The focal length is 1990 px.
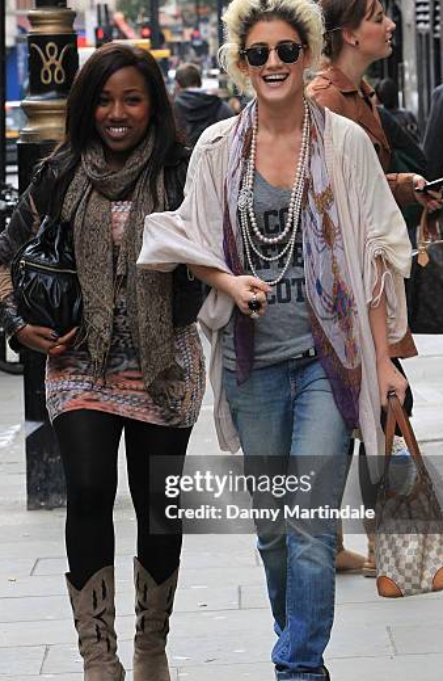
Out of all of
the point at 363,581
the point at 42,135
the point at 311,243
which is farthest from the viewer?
the point at 42,135

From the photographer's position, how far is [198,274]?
495 centimetres

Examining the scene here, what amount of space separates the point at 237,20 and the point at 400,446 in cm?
115

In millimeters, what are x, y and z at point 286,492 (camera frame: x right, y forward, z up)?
(162, 4977, -381)

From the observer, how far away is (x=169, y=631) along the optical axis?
19.4 feet

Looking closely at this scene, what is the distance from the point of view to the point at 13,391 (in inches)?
489

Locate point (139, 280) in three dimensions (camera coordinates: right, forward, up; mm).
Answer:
(-208, 5064, 153)

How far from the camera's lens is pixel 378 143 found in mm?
6387

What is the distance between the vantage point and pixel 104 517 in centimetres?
505

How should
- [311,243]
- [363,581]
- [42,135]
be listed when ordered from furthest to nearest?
[42,135] → [363,581] → [311,243]

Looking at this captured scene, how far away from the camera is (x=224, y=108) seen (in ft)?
57.7

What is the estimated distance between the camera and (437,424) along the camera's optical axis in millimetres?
9757

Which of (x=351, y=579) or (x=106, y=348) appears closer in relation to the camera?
(x=106, y=348)

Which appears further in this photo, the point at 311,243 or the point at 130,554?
the point at 130,554

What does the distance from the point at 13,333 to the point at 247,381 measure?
27.8 inches

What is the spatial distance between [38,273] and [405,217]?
2.19 meters

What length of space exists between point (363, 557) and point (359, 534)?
54 centimetres

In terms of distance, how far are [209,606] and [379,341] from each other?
1.63m

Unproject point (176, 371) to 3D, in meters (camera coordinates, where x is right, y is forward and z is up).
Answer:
(-0.12, 5.16, -0.08)

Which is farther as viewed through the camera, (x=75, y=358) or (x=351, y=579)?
(x=351, y=579)

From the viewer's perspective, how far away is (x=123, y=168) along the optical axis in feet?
16.9

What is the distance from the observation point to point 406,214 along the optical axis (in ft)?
23.0

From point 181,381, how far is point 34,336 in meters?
0.40
